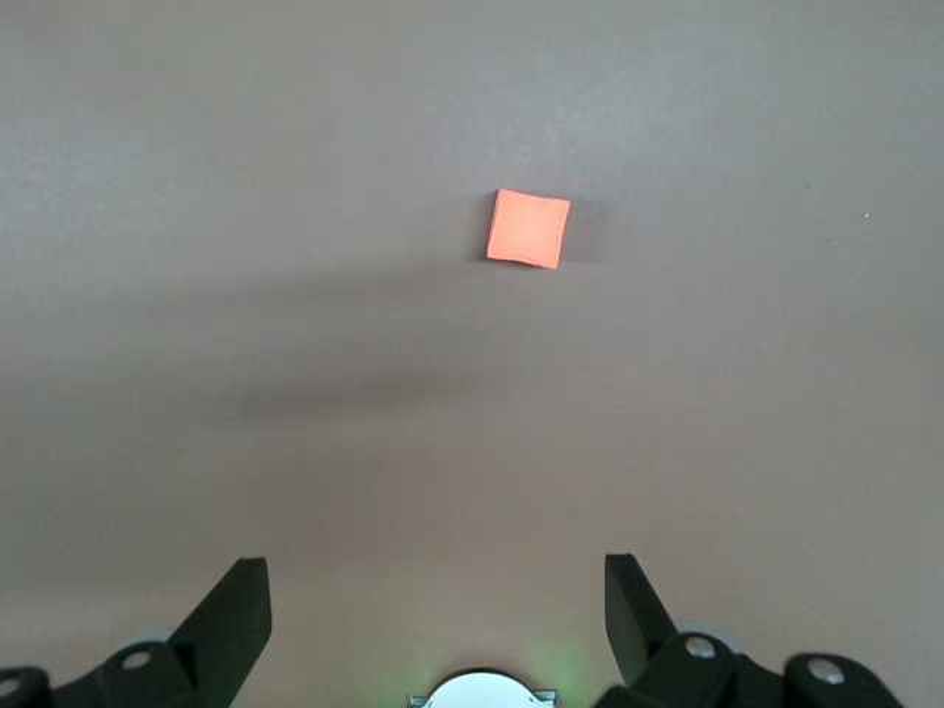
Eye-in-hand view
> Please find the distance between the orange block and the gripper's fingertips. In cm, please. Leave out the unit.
41.8
